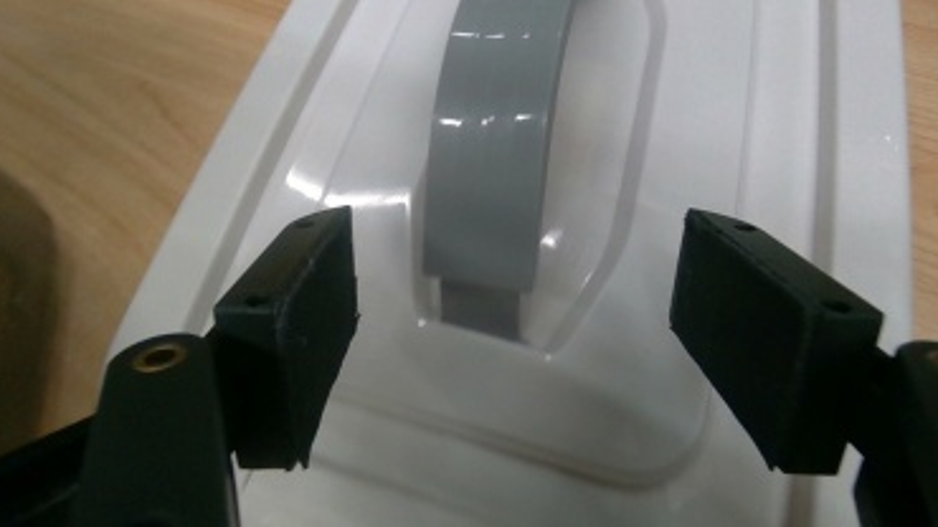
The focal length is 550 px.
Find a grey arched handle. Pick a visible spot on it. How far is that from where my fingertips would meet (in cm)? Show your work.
Where the fingertips would meet: at (504, 254), depth ≈ 11.2 cm
Grey arched handle: at (493, 115), depth ≈ 10.6 cm
Forward = object depth - fingertip depth = 10.6 - 11.2 = -0.6 cm
Right of the fingertips ≈ -0.3 cm
Down from the fingertips ≈ -2.7 cm
Straight-line distance = √(forward² + right² + down²) = √((-0.6)² + (-0.3)² + (-2.7)²) = 2.8 cm
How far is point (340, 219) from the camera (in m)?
0.094
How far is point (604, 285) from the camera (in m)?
0.127
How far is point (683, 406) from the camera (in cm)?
11.5
